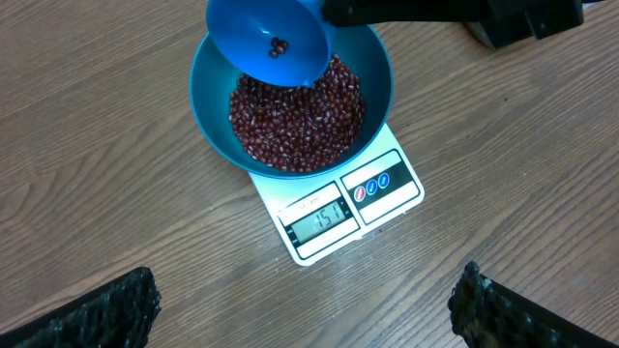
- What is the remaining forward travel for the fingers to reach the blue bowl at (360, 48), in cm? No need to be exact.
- 25 centimeters more.
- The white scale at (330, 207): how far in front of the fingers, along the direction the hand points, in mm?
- 203 millimeters in the pointing direction.
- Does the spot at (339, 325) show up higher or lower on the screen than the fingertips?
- The spot at (339, 325) is lower in the frame.
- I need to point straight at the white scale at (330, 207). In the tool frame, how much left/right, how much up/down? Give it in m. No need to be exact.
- Move 0.02 meters right and 0.10 meters down.
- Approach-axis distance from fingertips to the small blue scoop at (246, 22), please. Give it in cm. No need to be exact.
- About 17 centimeters, forward only.
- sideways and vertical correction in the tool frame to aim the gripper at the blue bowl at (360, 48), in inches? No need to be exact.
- The gripper should go 2 inches right and 2 inches up.
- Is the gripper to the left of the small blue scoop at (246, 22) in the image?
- no
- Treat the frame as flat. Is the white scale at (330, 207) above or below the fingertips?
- In the frame, the white scale at (330, 207) is above the fingertips.
